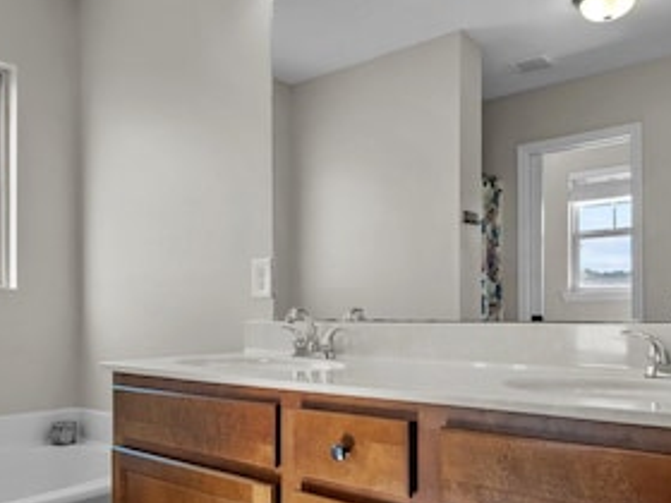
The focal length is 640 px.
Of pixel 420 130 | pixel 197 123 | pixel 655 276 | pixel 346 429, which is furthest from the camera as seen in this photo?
pixel 197 123

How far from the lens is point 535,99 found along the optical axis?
5.22ft

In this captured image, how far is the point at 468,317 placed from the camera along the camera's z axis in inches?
64.2

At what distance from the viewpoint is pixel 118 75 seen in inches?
105

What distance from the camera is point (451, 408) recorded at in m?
1.02

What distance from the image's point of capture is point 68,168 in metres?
2.80

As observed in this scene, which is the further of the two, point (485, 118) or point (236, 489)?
point (485, 118)

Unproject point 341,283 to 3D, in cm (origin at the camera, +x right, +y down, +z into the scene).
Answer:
(1, 10, 190)

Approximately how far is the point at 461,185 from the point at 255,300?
31.3 inches

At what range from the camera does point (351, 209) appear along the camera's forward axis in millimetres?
1894

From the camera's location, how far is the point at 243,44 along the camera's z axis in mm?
2194

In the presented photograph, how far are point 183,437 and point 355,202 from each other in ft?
2.71

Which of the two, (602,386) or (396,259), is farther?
(396,259)

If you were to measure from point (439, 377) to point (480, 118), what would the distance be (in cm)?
66

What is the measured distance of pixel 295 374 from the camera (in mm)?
1408

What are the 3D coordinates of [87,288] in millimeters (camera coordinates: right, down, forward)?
(-1095, 170, 2741)

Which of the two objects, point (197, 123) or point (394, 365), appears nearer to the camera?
point (394, 365)

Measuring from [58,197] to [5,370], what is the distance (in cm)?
77

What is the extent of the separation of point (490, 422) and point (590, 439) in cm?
15

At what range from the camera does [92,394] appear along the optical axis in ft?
8.79

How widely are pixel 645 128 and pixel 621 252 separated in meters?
0.26

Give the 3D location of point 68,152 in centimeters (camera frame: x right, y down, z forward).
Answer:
(-118, -43, 280)

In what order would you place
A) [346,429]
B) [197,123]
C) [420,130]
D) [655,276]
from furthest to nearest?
[197,123]
[420,130]
[655,276]
[346,429]
